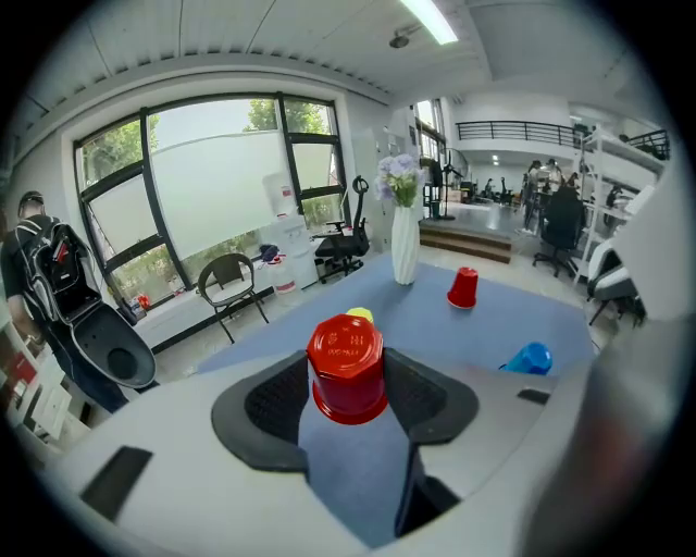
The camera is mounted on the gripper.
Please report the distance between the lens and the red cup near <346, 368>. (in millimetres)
83 mm
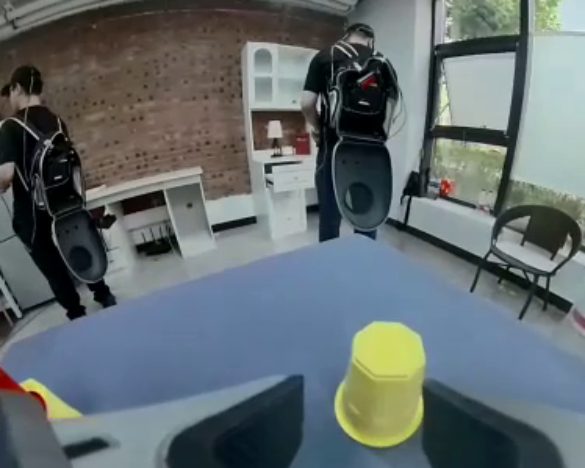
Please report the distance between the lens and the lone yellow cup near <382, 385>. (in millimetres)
113 mm
